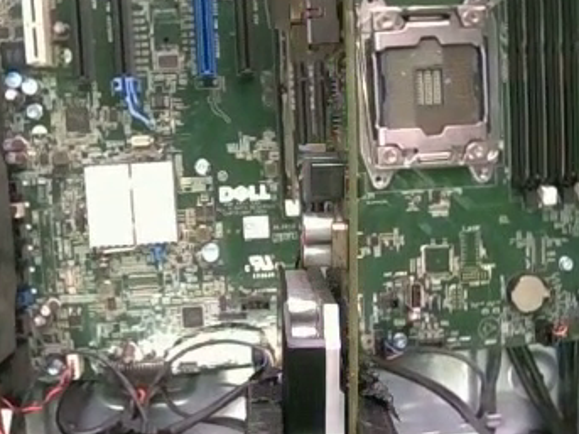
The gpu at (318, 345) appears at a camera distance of 13 cm.
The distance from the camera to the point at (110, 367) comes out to 34 cm.
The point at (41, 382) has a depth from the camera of 35 cm.
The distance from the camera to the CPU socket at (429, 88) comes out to 35 cm.
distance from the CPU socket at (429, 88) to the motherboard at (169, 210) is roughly 15 cm
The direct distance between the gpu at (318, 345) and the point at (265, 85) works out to 23 cm.
